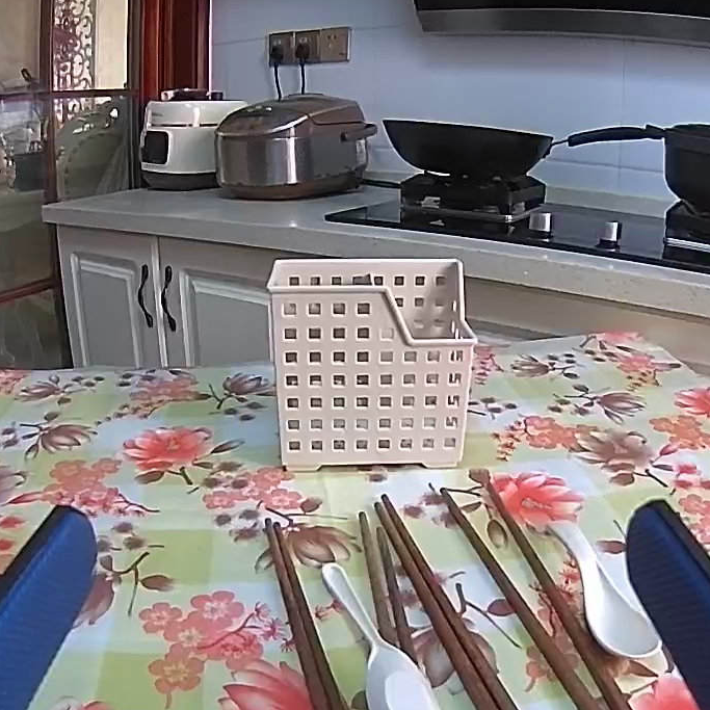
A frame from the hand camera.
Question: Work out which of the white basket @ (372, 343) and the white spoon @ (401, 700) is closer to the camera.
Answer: the white spoon

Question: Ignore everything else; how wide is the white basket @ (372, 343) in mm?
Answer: 141 millimetres

